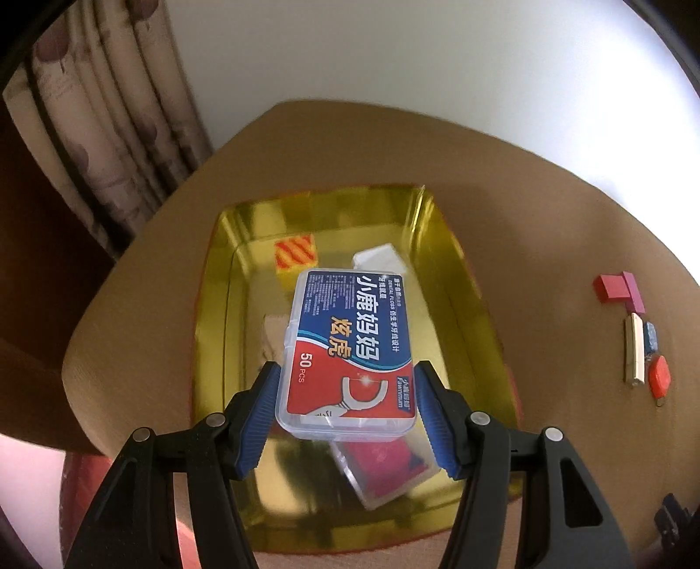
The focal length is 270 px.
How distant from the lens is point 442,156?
32.6 centimetres

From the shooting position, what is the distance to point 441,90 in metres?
0.334

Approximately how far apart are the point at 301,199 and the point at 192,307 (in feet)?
0.463

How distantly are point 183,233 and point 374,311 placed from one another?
10.27 inches

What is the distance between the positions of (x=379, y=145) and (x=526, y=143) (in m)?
0.270

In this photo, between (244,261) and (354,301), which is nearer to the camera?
(354,301)

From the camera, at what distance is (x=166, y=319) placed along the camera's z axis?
0.217 meters

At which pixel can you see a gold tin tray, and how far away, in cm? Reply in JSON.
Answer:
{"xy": [464, 307], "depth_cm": 18.8}

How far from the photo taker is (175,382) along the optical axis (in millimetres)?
188

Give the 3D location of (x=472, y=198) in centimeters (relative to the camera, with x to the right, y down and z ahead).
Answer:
(14.7, -11.9, 28.4)

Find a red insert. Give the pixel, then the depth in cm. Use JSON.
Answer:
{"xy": [385, 468], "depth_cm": 14.2}

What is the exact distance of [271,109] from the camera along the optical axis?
0.433 meters

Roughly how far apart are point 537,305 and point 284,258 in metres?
0.239

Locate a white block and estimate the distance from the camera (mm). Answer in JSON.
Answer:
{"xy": [379, 261], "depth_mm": 199}

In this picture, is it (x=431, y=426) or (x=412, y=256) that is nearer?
(x=431, y=426)

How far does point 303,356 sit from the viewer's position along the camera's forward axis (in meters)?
0.121

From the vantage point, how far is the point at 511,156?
0.334 m

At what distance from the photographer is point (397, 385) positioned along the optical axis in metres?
0.112

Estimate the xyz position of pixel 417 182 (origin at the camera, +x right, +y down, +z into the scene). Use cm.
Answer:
(8.2, -13.9, 29.8)

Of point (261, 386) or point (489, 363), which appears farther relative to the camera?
point (489, 363)

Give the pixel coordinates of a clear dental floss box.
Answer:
(350,350)
